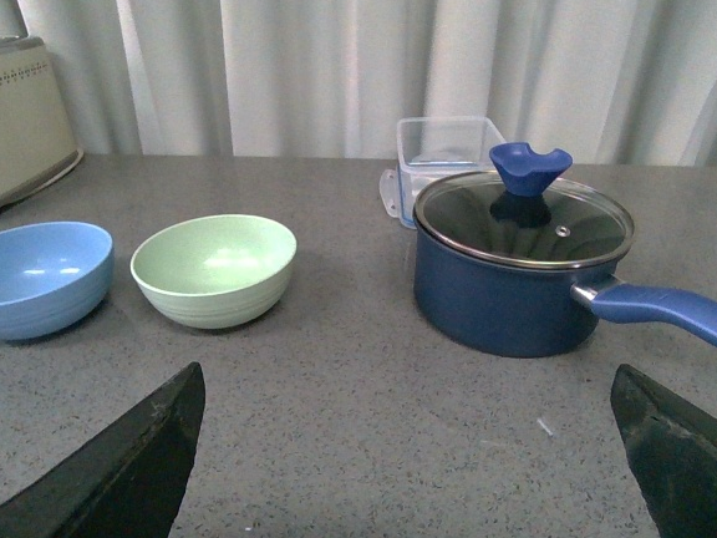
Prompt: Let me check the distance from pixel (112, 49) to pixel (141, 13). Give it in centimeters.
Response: roughly 9.3 cm

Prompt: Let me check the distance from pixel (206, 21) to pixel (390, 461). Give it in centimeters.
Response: roughly 66.2 cm

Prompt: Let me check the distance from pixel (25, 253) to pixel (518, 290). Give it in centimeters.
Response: roughly 43.1 cm

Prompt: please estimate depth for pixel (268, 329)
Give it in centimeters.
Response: Estimated at 40.9 cm.

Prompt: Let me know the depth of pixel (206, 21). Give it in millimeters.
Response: It's 701 mm away.

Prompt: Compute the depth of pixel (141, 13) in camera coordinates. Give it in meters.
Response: About 0.658 m.

